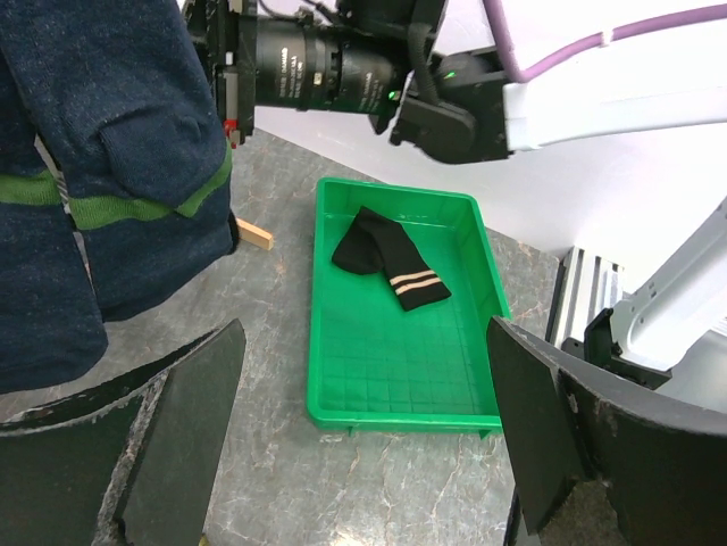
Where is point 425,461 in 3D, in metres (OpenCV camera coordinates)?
(0.059, 0.200, 0.475)

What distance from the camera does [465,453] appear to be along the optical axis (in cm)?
48.9

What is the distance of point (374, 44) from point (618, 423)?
288 mm

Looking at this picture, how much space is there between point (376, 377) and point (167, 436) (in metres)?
0.447

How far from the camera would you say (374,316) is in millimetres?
584

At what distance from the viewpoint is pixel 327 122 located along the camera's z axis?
78.6cm

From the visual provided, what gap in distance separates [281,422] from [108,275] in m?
0.309

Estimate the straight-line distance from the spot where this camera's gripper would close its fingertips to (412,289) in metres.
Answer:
0.468

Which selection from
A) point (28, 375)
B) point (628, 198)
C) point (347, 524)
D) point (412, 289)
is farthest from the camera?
point (628, 198)

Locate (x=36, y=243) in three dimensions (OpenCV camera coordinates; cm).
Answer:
(-14.1, -1.3, 18.6)

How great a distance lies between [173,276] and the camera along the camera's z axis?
230 mm

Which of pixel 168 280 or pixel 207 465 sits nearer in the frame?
pixel 207 465

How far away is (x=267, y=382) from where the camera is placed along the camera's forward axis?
1.638 ft

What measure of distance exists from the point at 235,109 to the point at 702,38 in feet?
0.911

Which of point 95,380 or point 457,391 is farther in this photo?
point 457,391

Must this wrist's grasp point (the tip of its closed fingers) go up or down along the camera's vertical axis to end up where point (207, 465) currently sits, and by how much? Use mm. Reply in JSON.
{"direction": "down", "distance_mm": 31}

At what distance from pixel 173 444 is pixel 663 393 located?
67.9cm

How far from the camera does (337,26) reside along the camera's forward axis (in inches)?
11.49

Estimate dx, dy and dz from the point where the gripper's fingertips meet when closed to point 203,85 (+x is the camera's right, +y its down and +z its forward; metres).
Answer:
(-0.067, -0.097, 0.034)

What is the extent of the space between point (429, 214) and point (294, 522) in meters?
0.470

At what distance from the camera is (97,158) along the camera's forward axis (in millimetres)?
165

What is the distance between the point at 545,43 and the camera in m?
0.578

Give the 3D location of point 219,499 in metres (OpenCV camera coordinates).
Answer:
(-0.141, 0.212, 0.415)

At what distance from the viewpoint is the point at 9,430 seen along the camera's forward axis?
6.3cm

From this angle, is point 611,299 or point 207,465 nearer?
point 207,465

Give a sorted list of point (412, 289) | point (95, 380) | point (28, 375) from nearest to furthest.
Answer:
point (28, 375), point (95, 380), point (412, 289)

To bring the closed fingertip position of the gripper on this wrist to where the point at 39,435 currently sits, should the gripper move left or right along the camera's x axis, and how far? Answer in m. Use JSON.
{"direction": "left", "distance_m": 0.043}
